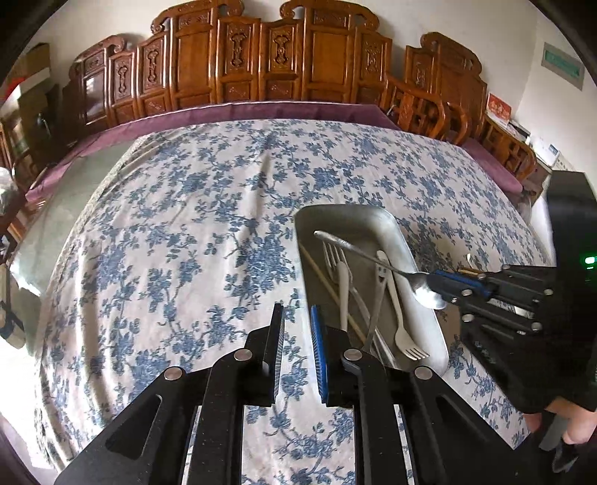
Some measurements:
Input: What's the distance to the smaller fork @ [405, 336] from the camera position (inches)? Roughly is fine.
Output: 9 in.
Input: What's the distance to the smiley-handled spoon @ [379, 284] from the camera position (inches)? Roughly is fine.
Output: 10 in.
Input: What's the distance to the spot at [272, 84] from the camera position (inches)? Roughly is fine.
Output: 37 in.
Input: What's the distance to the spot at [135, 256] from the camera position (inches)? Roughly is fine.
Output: 10 in.
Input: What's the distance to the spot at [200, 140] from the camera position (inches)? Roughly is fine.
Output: 18 in.
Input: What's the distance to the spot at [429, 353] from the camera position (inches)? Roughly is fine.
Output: 7 in.
